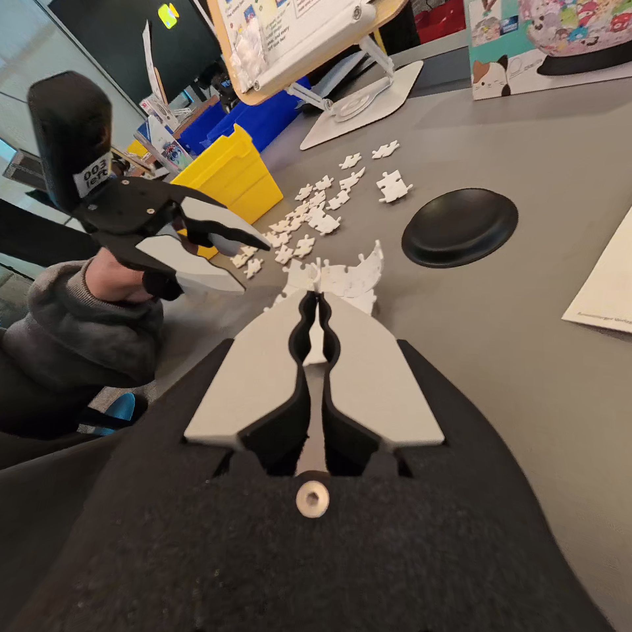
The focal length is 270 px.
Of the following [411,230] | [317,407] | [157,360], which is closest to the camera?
[317,407]

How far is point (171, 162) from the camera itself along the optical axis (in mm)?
909

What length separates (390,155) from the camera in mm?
366

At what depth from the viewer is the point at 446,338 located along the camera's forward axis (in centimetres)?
19.0

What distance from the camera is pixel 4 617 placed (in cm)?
14.4

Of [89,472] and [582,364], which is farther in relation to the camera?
[89,472]

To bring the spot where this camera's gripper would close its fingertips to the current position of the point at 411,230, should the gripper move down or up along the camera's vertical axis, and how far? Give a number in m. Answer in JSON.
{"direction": "up", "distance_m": 0.070}

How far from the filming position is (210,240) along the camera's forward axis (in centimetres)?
28.4

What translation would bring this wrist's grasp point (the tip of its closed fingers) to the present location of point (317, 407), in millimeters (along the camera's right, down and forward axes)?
(2, 84, 70)

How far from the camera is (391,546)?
0.04m

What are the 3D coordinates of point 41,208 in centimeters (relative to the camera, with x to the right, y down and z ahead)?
(-369.5, -144.6, 356.7)

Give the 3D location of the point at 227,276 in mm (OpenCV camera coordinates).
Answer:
(-76, -34, 228)

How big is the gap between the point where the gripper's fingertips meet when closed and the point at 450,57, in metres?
0.55

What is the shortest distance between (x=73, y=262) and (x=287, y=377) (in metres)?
0.35

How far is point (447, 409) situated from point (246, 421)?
53 mm

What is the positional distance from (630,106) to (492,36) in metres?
0.15

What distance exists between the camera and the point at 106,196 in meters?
0.23

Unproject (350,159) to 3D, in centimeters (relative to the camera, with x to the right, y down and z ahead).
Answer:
(5.3, -24.4, 41.4)

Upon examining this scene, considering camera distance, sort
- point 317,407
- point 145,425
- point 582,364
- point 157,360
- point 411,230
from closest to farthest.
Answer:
point 145,425 → point 582,364 → point 317,407 → point 411,230 → point 157,360

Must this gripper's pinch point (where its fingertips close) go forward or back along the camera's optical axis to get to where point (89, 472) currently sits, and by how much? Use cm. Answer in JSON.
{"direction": "forward", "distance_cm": 9.0}

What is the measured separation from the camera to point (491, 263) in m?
0.20

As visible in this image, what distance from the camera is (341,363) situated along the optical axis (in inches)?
3.34

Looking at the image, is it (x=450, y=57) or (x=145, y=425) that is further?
(x=450, y=57)

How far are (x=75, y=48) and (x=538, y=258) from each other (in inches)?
218.98

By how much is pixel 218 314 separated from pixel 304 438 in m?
0.23

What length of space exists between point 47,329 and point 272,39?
0.51 meters
